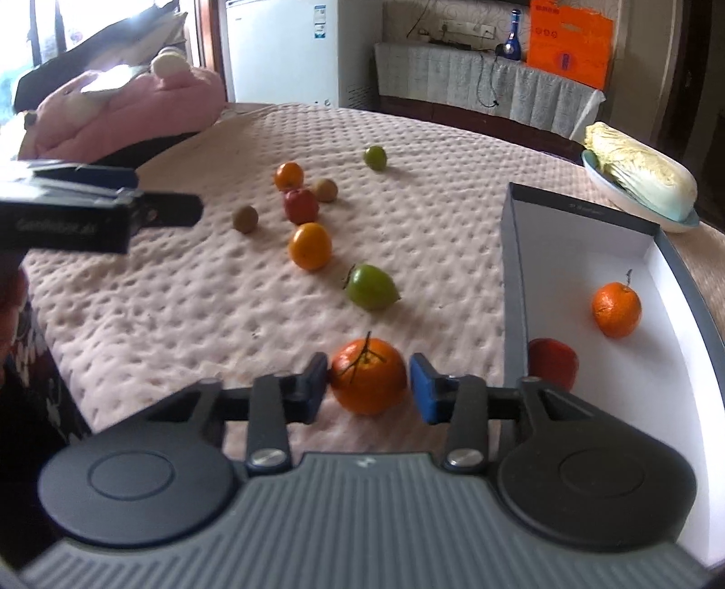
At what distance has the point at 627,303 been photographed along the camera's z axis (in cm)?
17.4

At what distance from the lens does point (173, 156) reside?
413 mm

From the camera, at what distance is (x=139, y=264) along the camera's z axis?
0.805 ft

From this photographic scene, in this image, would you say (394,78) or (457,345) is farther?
(394,78)

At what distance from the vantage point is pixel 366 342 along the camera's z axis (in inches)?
5.40

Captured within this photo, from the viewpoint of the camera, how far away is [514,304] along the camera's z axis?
18.4 cm

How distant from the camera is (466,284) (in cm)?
23.6

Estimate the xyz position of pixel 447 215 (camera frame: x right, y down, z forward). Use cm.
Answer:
(7.3, -5.8, 30.3)

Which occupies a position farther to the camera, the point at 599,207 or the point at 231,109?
the point at 231,109

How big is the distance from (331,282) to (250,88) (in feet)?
6.90

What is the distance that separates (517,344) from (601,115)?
2.08m

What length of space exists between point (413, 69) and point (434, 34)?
0.46 m

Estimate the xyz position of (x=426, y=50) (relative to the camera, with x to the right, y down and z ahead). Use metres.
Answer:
(0.305, -1.184, 1.438)

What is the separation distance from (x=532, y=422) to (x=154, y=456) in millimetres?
80

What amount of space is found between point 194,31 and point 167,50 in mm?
1860

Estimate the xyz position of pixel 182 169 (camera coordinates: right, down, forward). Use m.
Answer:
(-0.248, -0.146, 0.385)

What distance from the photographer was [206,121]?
0.44 meters

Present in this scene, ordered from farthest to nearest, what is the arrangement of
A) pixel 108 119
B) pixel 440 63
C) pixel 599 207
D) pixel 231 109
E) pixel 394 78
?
1. pixel 394 78
2. pixel 440 63
3. pixel 231 109
4. pixel 108 119
5. pixel 599 207

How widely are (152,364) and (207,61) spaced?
2.46 metres

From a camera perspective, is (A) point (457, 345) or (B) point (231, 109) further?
(B) point (231, 109)

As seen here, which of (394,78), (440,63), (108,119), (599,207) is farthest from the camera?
(394,78)

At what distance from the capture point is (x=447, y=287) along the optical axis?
0.23 meters

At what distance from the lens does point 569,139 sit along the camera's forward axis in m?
1.36
